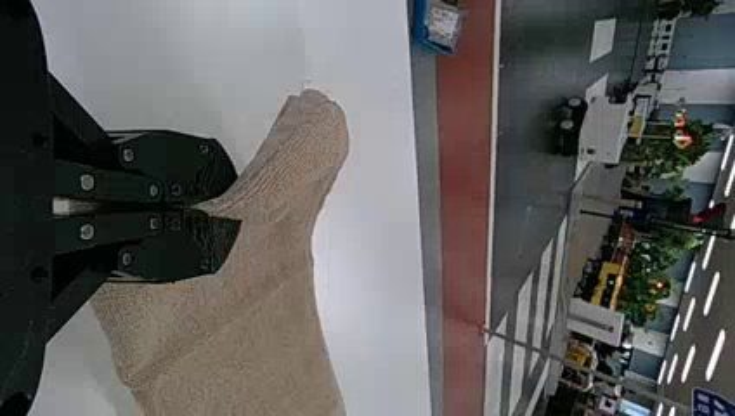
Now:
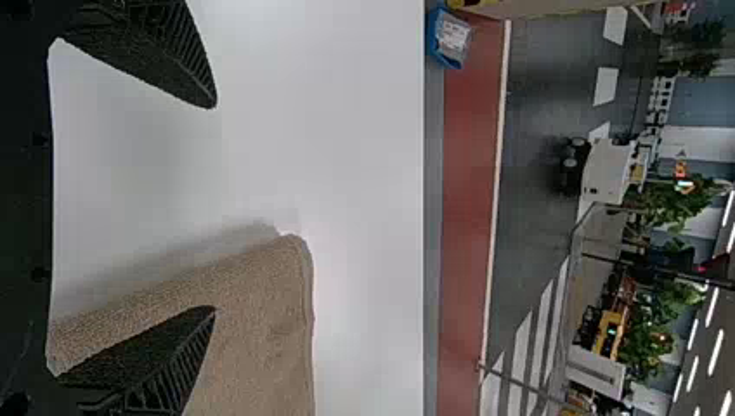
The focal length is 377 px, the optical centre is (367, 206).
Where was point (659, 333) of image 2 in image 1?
[657, 280]
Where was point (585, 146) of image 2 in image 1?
[581, 106]
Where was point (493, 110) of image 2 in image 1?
[486, 84]
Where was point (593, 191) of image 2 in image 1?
[590, 151]
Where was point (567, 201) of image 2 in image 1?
[565, 161]
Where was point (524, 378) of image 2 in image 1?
[527, 339]
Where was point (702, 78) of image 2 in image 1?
[705, 17]
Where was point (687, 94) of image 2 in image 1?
[688, 35]
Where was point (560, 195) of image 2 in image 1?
[558, 155]
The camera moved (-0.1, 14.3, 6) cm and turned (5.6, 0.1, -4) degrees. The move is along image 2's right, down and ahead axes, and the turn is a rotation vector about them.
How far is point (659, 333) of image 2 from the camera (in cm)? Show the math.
Same point in image 1: (657, 280)
Lens distortion: small
Corrected for the turn = (657, 280) rotated by (-5.6, -0.1, 4) degrees = (657, 340)
Shift in y = 340 − 333 = 7 px, too small to triangulate
Depth by eye ≈ 811.4 cm
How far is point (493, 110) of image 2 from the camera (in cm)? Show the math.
Same point in image 1: (486, 84)
Lens distortion: small
Corrected for the turn = (486, 84) rotated by (-5.6, -0.1, 4) degrees = (489, 132)
Shift in y = 132 − 110 = 22 px
Pixels from centre = 132 − 206 = -74 px
Depth = (focal length × move down − pixels from centre × move ahead) / shift = (377 × 14.3 − (-74) × 6) / 22 = (5391.1 − (-444)) / 22 = 5835.1 / 22 = 265.2 cm
